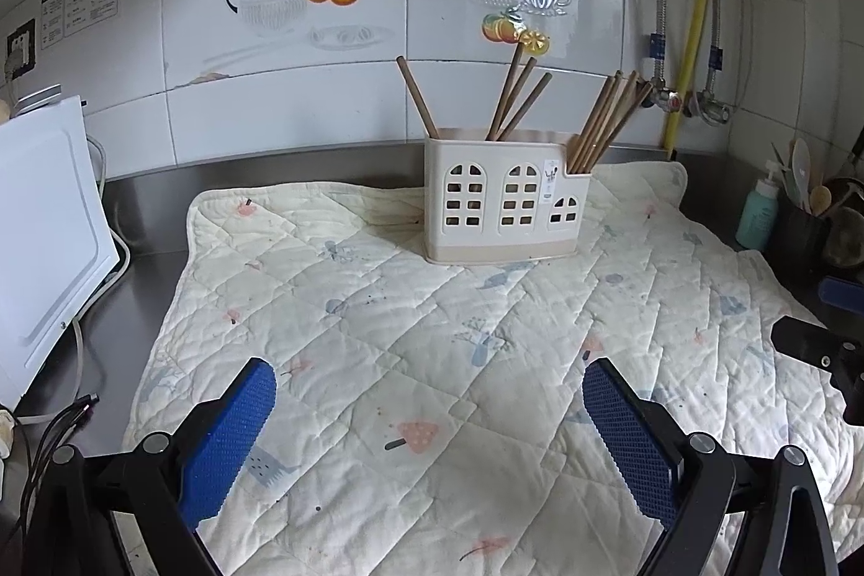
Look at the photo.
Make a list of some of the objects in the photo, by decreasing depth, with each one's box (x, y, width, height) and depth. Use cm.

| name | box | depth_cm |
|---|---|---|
| white utensil holder | [425, 128, 165, 136] | 40.5 |
| wooden chopstick | [568, 71, 53, 103] | 35.4 |
| wooden chopstick | [578, 70, 60, 103] | 34.5 |

